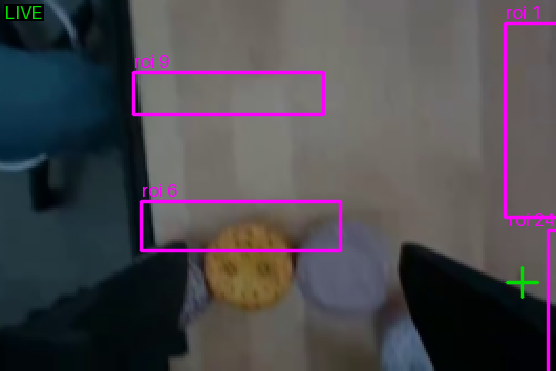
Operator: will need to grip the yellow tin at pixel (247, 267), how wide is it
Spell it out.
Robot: Six centimetres.
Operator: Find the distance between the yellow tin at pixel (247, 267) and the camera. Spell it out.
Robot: Twenty-five centimetres.
